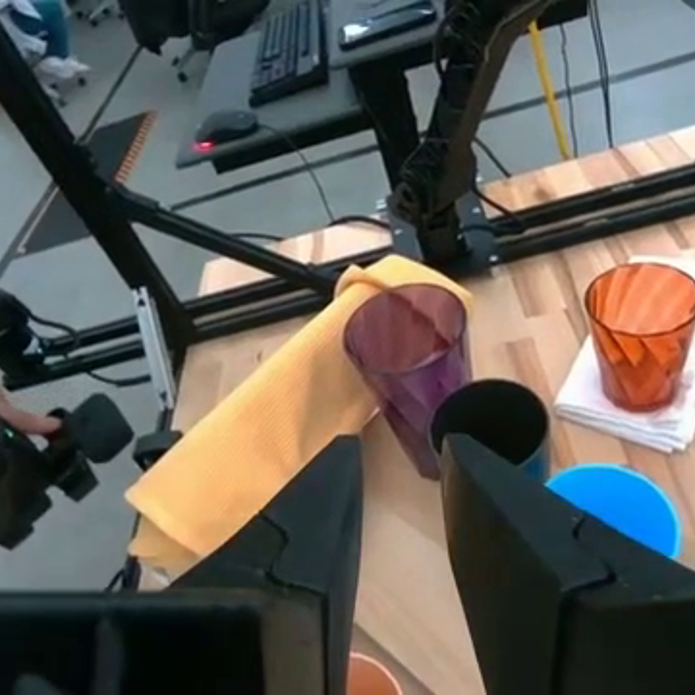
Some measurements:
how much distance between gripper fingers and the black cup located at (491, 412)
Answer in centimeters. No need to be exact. ~34cm
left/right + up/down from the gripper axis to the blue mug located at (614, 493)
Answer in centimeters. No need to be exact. Right: 16cm, down: 17cm
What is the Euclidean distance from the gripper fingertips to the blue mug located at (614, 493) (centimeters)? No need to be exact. ~35cm
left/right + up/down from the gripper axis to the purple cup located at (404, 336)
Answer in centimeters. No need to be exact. Right: 3cm, down: 12cm
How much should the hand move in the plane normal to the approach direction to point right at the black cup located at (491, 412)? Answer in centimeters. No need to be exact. Right: 9cm, down: 14cm
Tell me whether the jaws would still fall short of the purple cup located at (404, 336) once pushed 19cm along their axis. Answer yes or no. Yes
